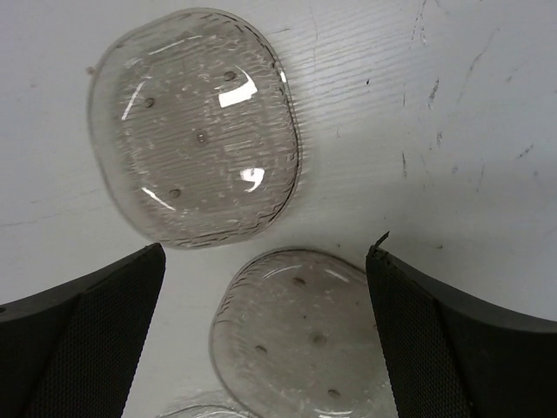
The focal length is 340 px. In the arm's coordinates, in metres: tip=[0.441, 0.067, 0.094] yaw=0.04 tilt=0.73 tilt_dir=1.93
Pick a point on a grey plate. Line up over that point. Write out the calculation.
Grey plate: pixel (196, 126)
Where the gripper would land: (302, 215)
Offset right in the image ~ -0.074 m
Offset up in the image ~ 0.057 m
Image right, in the arm's axes = (cos(yaw), sin(yaw)) = (cos(0.04), sin(0.04)) = (0.999, 0.040)
Image up, in the arm's axes = (-sin(yaw), cos(yaw)) = (-0.040, 0.999)
Move = offset right * image right + offset up * image up = -0.074 * (0.999, 0.040) + 0.057 * (-0.040, 0.999) = (-0.076, 0.054) m
New position = tip + move = (0.441, 0.067) + (-0.076, 0.054) = (0.365, 0.121) m
Length of the move = sqrt((-0.076)**2 + 0.054**2) = 0.093 m
Lined up before the move (within 0.02 m)? 0.093 >= 0.02, so no
